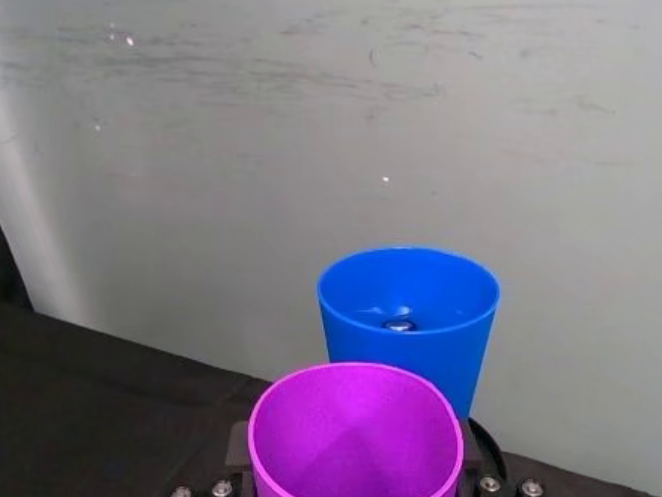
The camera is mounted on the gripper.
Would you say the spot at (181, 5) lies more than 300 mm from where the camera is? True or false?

true

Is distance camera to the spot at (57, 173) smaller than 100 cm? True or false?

true

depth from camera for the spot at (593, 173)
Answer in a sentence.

From the lens, the spot at (593, 173) is about 55.7 cm away.

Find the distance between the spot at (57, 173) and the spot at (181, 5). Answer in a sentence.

The direct distance between the spot at (57, 173) and the spot at (181, 5) works out to 35.5 cm.

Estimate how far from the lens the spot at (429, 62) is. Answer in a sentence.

Relative to the camera, the spot at (429, 62) sits at a depth of 56.8 cm.

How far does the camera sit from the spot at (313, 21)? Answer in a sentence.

The spot at (313, 21) appears at a camera distance of 59.5 cm.

